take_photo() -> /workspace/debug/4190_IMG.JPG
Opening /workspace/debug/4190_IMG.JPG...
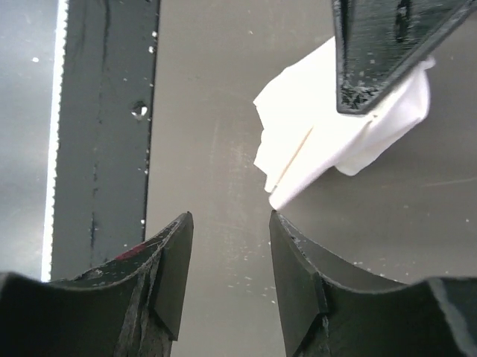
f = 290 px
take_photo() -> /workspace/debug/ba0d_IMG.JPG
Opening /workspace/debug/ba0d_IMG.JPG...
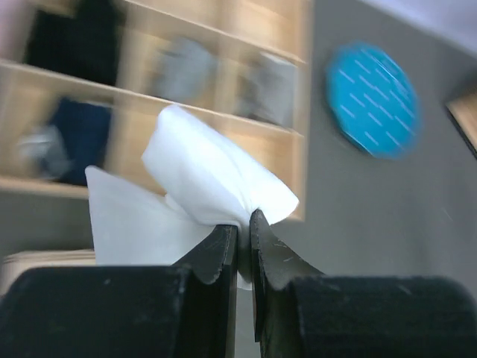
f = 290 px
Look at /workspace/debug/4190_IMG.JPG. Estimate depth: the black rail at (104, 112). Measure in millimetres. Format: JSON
{"value_mm": 323}
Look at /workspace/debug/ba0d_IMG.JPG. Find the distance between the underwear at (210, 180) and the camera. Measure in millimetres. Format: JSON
{"value_mm": 130}
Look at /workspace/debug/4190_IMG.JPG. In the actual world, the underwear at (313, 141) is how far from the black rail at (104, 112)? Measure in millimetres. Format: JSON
{"value_mm": 265}
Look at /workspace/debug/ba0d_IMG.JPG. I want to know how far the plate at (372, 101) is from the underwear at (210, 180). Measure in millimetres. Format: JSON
{"value_mm": 469}
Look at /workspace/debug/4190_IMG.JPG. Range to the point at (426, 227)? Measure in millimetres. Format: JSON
{"value_mm": 248}
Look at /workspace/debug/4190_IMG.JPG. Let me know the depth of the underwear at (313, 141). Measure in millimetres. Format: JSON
{"value_mm": 145}
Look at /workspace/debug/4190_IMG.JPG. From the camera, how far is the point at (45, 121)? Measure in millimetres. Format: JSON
{"value_mm": 341}
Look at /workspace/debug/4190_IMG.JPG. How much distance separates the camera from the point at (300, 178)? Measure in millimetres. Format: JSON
{"value_mm": 151}
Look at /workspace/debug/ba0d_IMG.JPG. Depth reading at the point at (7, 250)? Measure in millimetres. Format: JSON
{"value_mm": 289}
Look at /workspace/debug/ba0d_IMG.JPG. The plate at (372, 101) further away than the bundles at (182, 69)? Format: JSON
{"value": true}
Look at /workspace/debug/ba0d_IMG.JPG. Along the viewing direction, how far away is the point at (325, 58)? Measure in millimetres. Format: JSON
{"value_mm": 494}
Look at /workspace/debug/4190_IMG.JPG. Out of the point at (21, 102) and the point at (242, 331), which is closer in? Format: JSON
{"value": "point at (242, 331)"}
